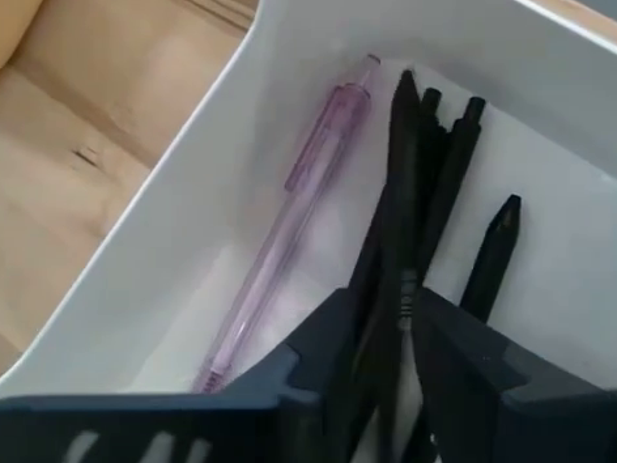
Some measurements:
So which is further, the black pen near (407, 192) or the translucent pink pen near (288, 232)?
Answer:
the translucent pink pen
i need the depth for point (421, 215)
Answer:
~136 millimeters
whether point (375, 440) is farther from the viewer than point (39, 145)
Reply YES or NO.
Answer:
NO
